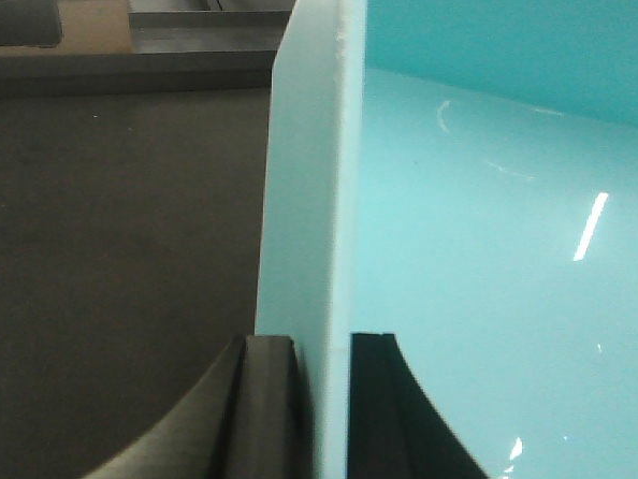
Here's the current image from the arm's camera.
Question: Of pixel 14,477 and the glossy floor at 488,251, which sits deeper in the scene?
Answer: pixel 14,477

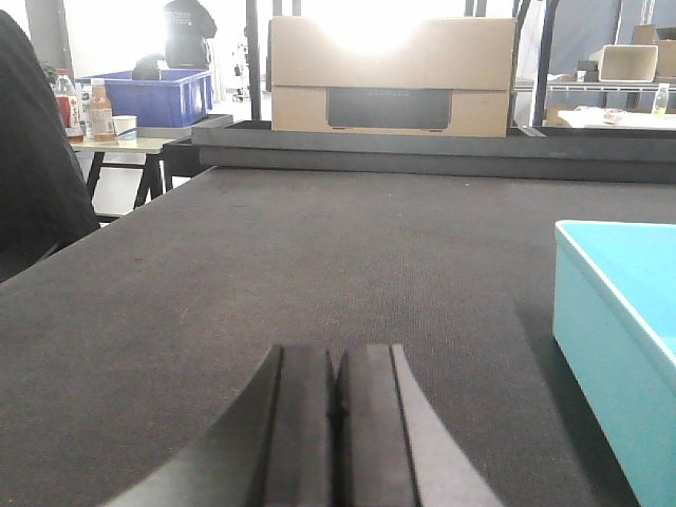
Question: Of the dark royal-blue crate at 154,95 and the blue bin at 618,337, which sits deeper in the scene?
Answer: dark royal-blue crate

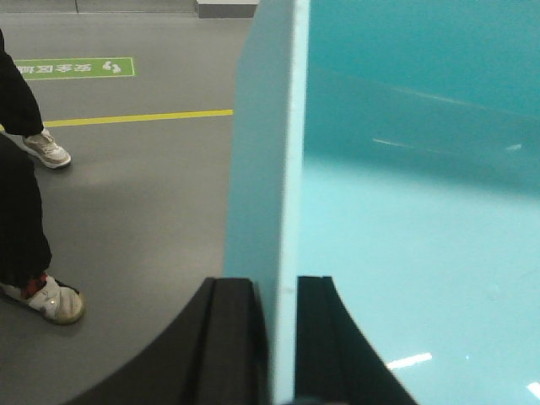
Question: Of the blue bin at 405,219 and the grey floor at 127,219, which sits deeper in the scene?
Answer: grey floor

